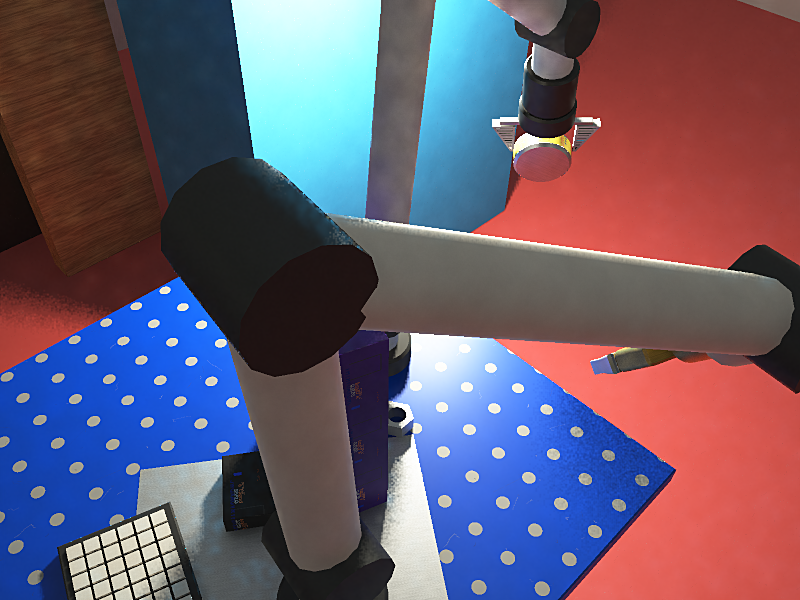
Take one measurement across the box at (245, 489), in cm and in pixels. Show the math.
Physical span ≈ 9.1 cm
Endpoints: (240, 454), (251, 527)
Span in the image = √((251 - 240)² + (527 - 454)²) = 74 px
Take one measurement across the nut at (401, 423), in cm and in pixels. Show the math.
Physical span ≈ 4.4 cm
Endpoints: (401, 403), (401, 436)
Span in the image = 436 - 403 = 33 px
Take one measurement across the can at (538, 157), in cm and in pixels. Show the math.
Physical span ≈ 8.4 cm
Endpoints: (513, 156), (571, 159)
Span in the image = √((571 - 513)² + (159 - 156)²) = 58 px
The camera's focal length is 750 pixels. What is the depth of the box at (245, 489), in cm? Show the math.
Distance from the camera = focal length × physical span / span in the image = 750 × 9.1 / 74 = 92.2 cm
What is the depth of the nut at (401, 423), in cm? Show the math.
Distance from the camera = focal length × physical span / span in the image = 750 × 4.4 / 33 = 100.0 cm
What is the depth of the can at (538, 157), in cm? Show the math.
Distance from the camera = focal length × physical span / span in the image = 750 × 8.4 / 58 = 108.6 cm
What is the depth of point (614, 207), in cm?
240.2
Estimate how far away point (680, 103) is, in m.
2.87
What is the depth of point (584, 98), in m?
2.88
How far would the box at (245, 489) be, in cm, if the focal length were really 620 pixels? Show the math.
Distance from the camera = focal length × physical span / span in the image = 620 × 9.1 / 74 = 76.2 cm
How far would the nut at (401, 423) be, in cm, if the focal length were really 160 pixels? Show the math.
Distance from the camera = focal length × physical span / span in the image = 160 × 4.4 / 33 = 21.3 cm
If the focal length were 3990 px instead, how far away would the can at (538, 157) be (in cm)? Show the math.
Distance from the camera = focal length × physical span / span in the image = 3990 × 8.4 / 58 = 577.9 cm
